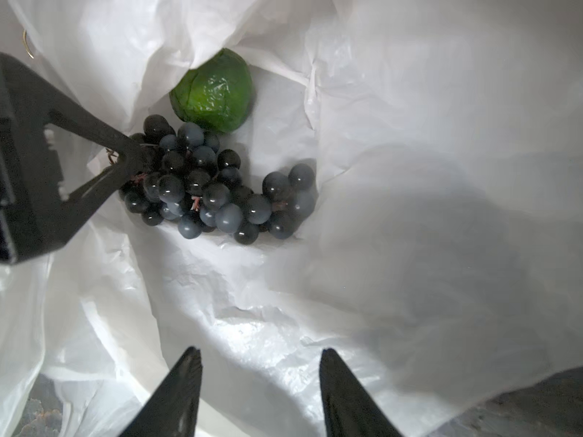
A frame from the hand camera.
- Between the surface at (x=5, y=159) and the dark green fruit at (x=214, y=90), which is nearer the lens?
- the surface at (x=5, y=159)
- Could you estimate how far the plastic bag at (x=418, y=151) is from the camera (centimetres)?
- 17 centimetres
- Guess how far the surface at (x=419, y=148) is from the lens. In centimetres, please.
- 17 centimetres
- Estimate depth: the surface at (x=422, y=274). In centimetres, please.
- 15 centimetres
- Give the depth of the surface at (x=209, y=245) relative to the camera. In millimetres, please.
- 187 millimetres
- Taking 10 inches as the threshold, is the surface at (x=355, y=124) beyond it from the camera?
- no
